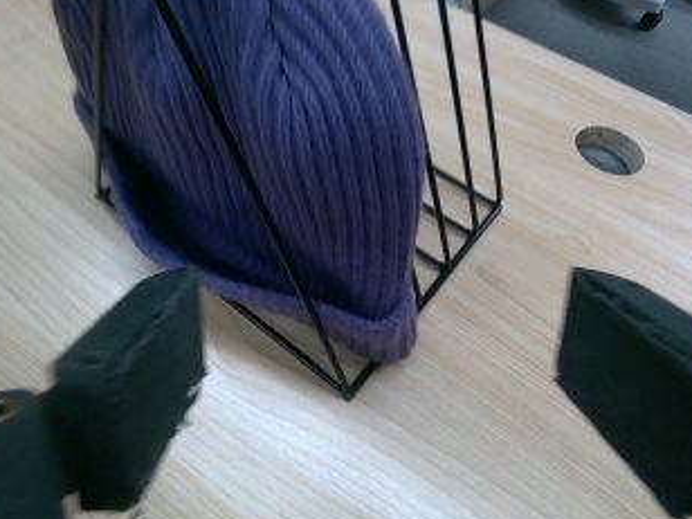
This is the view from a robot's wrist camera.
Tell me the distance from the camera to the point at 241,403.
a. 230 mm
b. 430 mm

a

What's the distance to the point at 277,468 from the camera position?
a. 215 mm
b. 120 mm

a

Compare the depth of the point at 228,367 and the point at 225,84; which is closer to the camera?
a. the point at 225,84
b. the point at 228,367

a

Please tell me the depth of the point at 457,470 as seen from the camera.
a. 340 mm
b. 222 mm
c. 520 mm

b

